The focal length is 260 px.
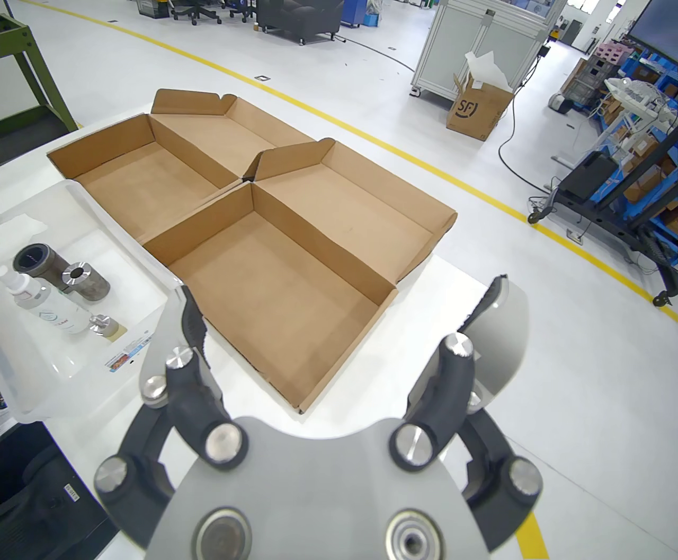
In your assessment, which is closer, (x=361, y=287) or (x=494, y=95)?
(x=361, y=287)

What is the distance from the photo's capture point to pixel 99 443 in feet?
0.925

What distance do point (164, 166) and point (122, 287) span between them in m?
0.299

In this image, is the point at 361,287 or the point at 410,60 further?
the point at 410,60

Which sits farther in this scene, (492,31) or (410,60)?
(410,60)

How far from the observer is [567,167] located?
7.281ft

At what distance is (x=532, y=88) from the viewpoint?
3.490 m

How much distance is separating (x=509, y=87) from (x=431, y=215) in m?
2.231

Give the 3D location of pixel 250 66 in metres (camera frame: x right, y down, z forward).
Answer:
(-0.817, -2.060, 2.492)

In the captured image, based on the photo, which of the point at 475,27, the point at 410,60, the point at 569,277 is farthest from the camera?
the point at 410,60

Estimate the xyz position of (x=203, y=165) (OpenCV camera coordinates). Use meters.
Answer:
(-0.262, -0.212, 0.515)

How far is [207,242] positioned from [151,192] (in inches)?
7.08

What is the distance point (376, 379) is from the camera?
1.216 ft

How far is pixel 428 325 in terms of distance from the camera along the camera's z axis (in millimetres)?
431

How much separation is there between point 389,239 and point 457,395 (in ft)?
1.321

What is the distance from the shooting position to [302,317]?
0.404 metres

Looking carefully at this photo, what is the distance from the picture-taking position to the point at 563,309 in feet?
4.219

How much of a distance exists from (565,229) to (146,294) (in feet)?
7.812

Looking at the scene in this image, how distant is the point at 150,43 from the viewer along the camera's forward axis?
2569 mm

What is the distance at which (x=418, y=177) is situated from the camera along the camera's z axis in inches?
68.92

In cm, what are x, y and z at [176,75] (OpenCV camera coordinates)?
(-138.2, -173.7, 216.2)

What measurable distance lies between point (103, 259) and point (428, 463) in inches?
21.38

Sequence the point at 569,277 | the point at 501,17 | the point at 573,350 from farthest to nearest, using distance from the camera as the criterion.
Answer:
the point at 501,17
the point at 569,277
the point at 573,350
